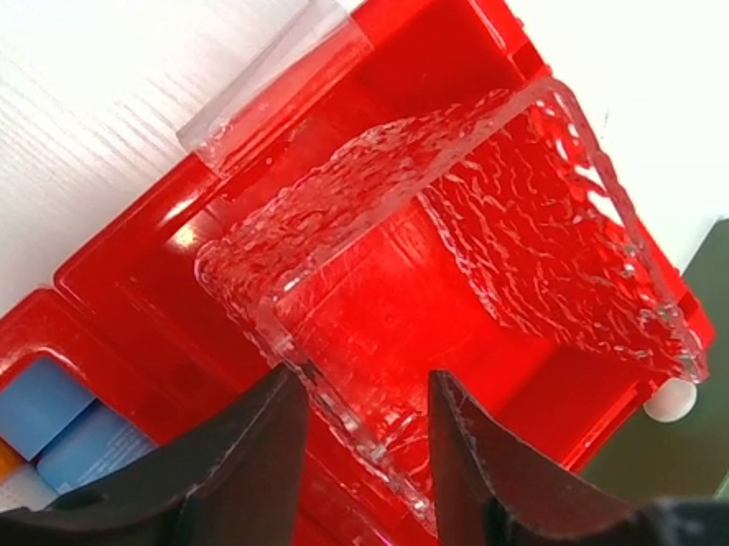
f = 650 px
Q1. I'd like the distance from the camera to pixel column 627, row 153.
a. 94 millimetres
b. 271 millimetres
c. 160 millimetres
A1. b. 271 millimetres

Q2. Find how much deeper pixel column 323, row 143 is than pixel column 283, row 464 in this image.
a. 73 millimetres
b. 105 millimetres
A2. b. 105 millimetres

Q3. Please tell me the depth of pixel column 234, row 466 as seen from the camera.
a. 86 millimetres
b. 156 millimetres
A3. a. 86 millimetres

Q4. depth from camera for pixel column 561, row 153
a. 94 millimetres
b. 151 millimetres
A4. b. 151 millimetres

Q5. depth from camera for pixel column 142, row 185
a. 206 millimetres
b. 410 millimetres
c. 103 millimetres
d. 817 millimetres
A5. a. 206 millimetres

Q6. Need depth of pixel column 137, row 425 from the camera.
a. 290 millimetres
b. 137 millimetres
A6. b. 137 millimetres

